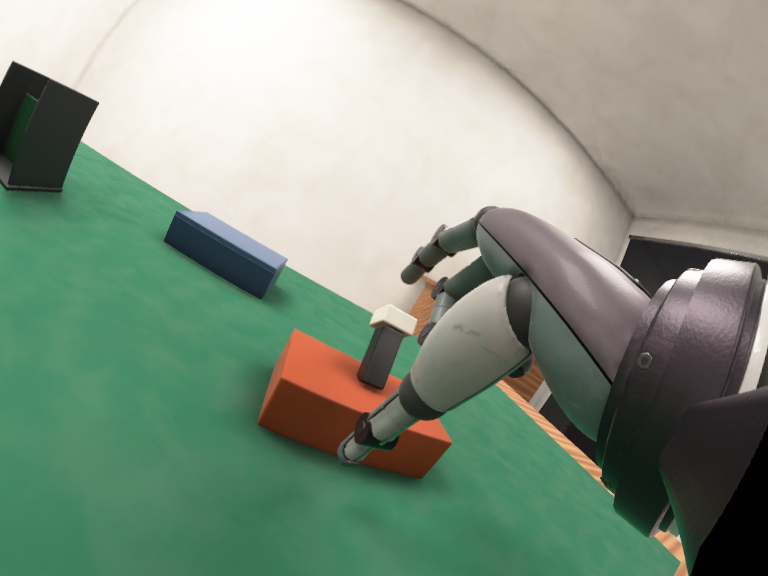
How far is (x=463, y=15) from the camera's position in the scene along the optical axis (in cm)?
158.6

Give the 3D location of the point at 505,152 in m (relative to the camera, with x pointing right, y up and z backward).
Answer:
(1.015, 1.132, -2.141)

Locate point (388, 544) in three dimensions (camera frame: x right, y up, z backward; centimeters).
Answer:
(0.3, -15.0, -12.6)

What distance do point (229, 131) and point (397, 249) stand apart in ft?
5.06

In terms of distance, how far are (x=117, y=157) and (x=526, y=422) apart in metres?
3.00

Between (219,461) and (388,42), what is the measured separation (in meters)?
2.63

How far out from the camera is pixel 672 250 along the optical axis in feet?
6.34

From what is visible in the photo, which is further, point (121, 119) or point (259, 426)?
point (121, 119)

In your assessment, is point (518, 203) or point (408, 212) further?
point (518, 203)

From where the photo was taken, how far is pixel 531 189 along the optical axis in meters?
2.25

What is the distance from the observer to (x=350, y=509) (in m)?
0.14

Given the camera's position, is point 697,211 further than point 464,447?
Yes

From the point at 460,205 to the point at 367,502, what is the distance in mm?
2234

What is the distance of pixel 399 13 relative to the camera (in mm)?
1715

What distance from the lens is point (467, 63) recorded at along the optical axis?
6.288 feet

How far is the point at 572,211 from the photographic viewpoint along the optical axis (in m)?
2.38

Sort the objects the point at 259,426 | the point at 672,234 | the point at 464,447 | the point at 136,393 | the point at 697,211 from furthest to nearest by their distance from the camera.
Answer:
the point at 672,234, the point at 697,211, the point at 464,447, the point at 259,426, the point at 136,393

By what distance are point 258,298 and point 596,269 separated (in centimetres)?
40.3

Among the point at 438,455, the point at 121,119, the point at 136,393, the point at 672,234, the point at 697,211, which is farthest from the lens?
the point at 672,234

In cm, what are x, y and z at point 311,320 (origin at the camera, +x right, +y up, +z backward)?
(-11.2, -5.0, -44.5)

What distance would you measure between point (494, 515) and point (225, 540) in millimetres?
220

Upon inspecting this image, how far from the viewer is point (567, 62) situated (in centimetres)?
146.6

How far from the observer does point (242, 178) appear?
182.0cm
